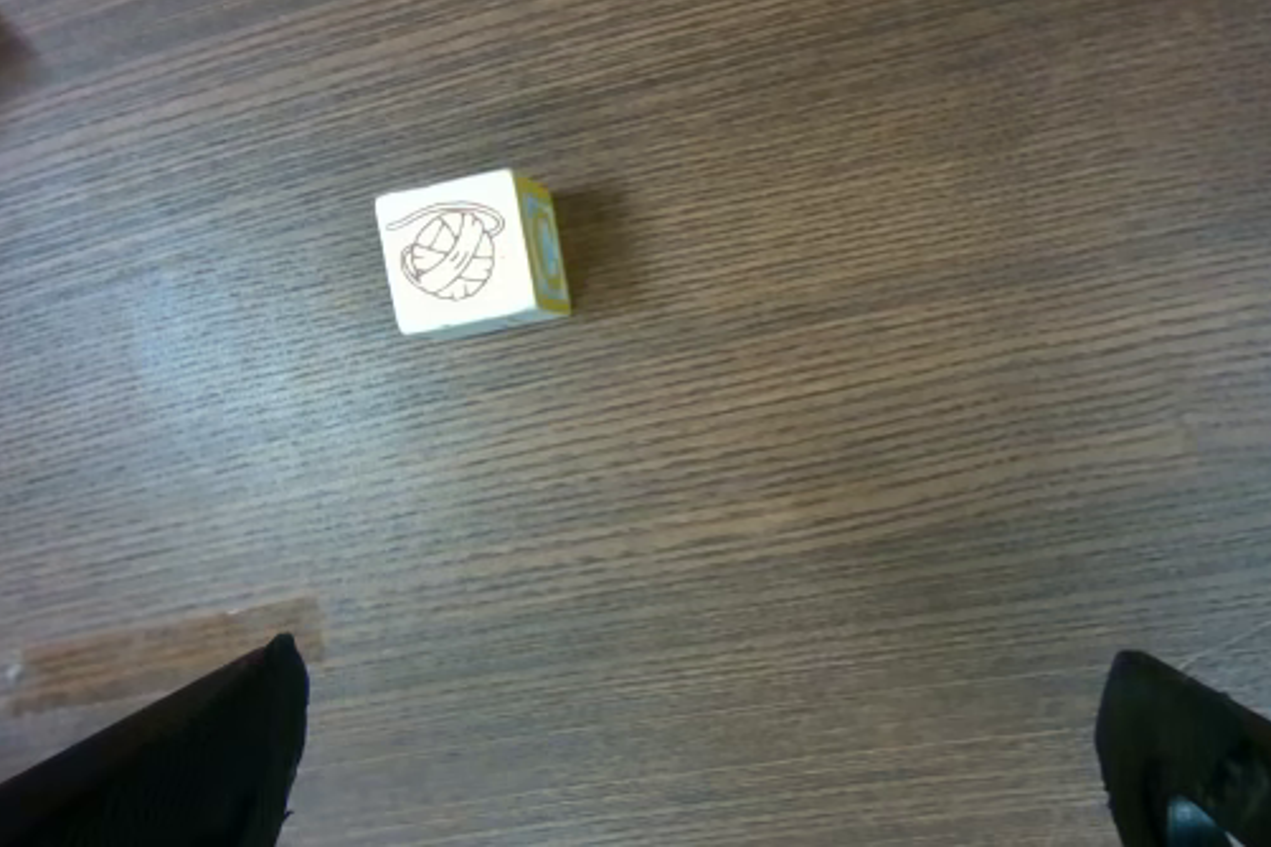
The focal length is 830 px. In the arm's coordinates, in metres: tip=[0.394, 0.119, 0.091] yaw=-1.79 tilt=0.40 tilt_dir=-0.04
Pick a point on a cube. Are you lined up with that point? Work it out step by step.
Cube: pixel (470, 226)
Spot straight below the gripper: (736, 521)
Gap right in the picture: about -0.054 m
Gap up in the picture: about 0.065 m
Picture right, in the arm's axes = (cos(yaw), sin(yaw)) = (cos(-1.79), sin(-1.79)) = (-0.217, -0.976)
Picture up, in the arm's axes = (-sin(yaw), cos(yaw)) = (0.976, -0.217)
Move = gap right * picture right + gap up * picture up = -0.054 * (-0.217, -0.976) + 0.065 * (0.976, -0.217) = (0.075, 0.039) m
Target = tip + move = (0.394, 0.119) + (0.075, 0.039) = (0.469, 0.158) m
Distance to move = sqrt(0.075^2 + 0.039^2) = 0.085 m
Lined up (within 0.02 m)? 0.085 >= 0.02, so no
